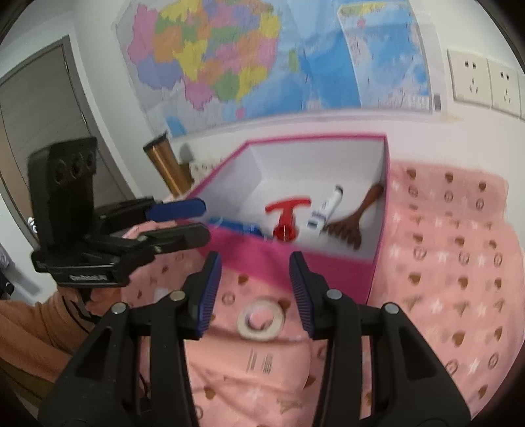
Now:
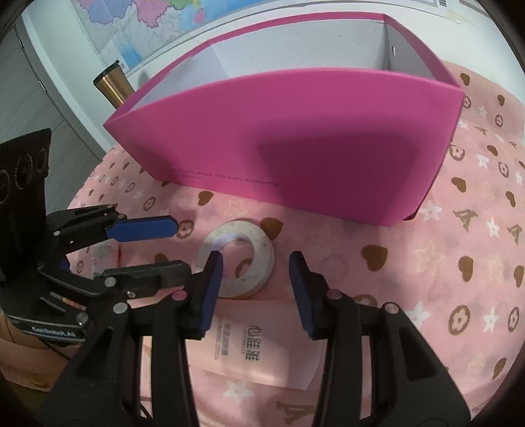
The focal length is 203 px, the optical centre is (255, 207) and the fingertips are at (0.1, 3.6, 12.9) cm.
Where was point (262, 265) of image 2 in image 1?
[277, 324]
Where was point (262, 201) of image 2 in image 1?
[280, 286]
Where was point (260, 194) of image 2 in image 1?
[279, 283]
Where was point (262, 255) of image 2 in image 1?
[277, 319]
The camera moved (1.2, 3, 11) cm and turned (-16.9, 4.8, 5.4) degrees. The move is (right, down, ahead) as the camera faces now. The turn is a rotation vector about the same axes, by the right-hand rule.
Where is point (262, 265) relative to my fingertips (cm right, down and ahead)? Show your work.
In image 1: (277, 324)
Lens distortion: too large to triangulate
Estimated depth ~ 12.8 cm
Right of the camera = (x - centre x) * depth / focal length = (262 - 255) * 12.8 / 203 = 0.4 cm
Down from the camera = (y - centre y) * depth / focal length = (265 - 207) * 12.8 / 203 = 3.7 cm
Offset = (right, down, depth) - fingertips = (0.4, 3.7, 12.8) - (0.1, 3.6, 12.9) = (0.3, 0.1, -0.1) cm
Would the fingertips close on that exact spot? yes
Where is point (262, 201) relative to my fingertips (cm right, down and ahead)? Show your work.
In image 1: (280, 286)
Lens distortion: too large to triangulate
Estimated depth ~ 16.9 cm
Right of the camera = (x - centre x) * depth / focal length = (262 - 255) * 16.9 / 203 = 0.6 cm
Down from the camera = (y - centre y) * depth / focal length = (201 - 207) * 16.9 / 203 = -0.5 cm
Offset = (right, down, depth) - fingertips = (0.6, -0.5, 16.9) - (0.1, 3.6, 12.9) = (0.5, -4.1, 4.0) cm
Would the fingertips close on that exact spot? no
